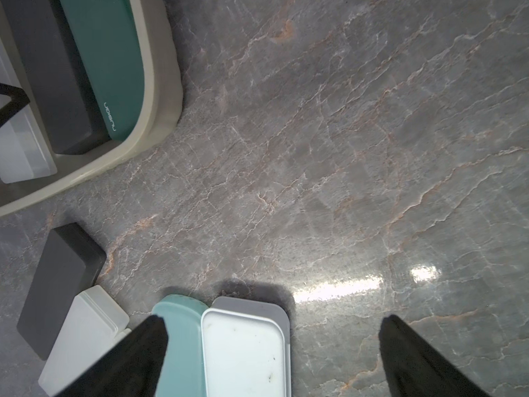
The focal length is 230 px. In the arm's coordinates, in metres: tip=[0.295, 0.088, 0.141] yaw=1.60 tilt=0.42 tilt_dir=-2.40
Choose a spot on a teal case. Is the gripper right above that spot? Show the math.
Teal case: pixel (99, 17)
Where the gripper would land: (309, 236)
Error right in the picture ≈ -0.191 m
Error up in the picture ≈ 0.185 m
Picture right, in the arm's axes = (cos(yaw), sin(yaw)) = (cos(1.60), sin(1.60)) = (-0.029, 1.000)
Picture up, in the arm's axes = (-sin(yaw), cos(yaw)) = (-1.000, -0.029)
Move = error right × picture right + error up × picture up = -0.191 × (-0.029, 1.000) + 0.185 × (-1.000, -0.029) = (-0.179, -0.196) m
Goal = tip + move = (0.295, 0.088) + (-0.179, -0.196) = (0.116, -0.108) m
Length of the move = √((-0.179)² + (-0.196)²) = 0.265 m
Lined up (within 0.02 m)? 0.265 ≥ 0.02, so no
